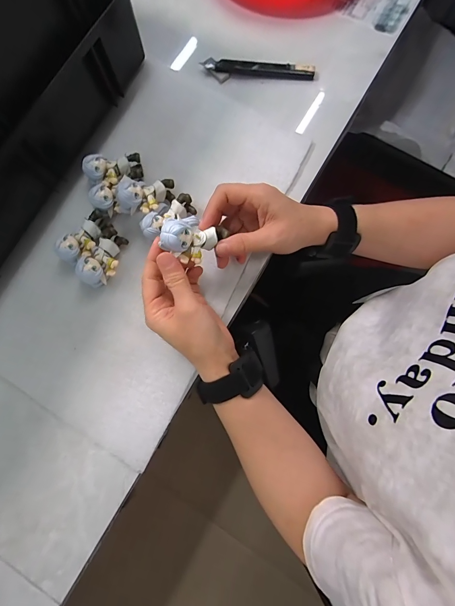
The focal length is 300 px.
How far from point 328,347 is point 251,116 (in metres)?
0.326

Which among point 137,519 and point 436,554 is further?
point 137,519

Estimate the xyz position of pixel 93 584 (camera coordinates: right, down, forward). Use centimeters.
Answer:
(-54.9, 115.3, 124.5)

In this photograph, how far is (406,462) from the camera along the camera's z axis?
0.661 ft

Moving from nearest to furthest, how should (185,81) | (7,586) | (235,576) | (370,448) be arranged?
(370,448)
(7,586)
(185,81)
(235,576)

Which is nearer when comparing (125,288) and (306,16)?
(125,288)

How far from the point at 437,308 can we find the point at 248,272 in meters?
0.177

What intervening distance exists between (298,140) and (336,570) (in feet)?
1.327

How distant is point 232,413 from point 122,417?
116mm

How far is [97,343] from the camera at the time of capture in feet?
1.057

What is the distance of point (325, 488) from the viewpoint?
10.70 inches

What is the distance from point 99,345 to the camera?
1.056 ft

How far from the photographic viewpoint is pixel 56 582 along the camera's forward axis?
0.934 ft

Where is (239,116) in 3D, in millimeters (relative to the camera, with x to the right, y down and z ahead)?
(15, -225, 366)

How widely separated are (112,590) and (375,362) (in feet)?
5.304

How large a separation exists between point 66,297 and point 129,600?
1.560m

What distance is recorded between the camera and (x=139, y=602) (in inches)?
49.92

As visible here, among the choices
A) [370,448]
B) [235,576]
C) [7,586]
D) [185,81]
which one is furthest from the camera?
[235,576]

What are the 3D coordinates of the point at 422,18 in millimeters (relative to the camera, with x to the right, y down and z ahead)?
(374, -545, 584)

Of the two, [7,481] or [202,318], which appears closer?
[202,318]

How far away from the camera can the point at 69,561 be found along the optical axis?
0.287m

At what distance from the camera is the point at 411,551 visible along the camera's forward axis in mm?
188

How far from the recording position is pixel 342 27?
0.396m
